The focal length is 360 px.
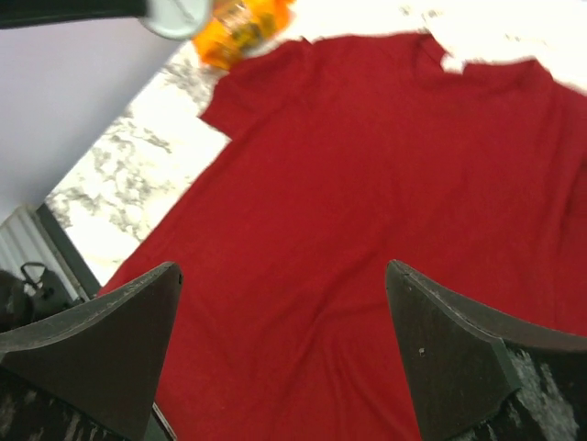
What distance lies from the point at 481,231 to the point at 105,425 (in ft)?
1.275

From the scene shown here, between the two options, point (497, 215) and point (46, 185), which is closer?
point (497, 215)

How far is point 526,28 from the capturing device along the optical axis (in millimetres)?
463

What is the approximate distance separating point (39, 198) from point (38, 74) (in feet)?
0.793

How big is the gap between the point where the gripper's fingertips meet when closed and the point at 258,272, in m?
0.318

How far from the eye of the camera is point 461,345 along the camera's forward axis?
82mm

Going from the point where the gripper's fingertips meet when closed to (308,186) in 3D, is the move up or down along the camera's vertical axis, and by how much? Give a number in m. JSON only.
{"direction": "up", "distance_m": 0.068}

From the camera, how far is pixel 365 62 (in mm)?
529

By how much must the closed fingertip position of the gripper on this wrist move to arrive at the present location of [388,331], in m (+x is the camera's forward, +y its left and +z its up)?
(0.233, -0.105, -0.096)

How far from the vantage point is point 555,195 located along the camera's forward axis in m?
0.373

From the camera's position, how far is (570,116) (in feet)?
1.302

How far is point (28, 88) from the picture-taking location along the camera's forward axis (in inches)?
23.51

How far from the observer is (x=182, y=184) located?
0.567m

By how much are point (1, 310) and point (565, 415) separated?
0.552 m

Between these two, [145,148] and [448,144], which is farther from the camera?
[145,148]

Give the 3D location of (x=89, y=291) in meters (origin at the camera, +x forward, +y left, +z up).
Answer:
(0.554, 0.321, -0.107)

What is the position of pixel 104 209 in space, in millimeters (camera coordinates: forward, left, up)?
(609, 327, 21)

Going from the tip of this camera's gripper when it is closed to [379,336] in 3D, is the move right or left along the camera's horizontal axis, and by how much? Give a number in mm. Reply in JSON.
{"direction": "right", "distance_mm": 95}

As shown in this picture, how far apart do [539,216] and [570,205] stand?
0.031 m

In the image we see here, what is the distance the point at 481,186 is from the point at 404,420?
0.260 m

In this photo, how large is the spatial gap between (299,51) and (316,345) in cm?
44.6

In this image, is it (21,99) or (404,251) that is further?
(21,99)

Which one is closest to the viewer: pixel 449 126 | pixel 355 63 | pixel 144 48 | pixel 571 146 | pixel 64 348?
pixel 64 348

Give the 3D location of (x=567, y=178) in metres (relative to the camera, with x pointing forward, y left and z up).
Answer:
(0.375, -0.286, 0.046)

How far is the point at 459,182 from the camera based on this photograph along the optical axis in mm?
414

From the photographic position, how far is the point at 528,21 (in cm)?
46.6

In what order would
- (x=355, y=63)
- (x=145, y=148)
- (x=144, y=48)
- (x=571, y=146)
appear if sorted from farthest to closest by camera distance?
(x=144, y=48) → (x=145, y=148) → (x=355, y=63) → (x=571, y=146)
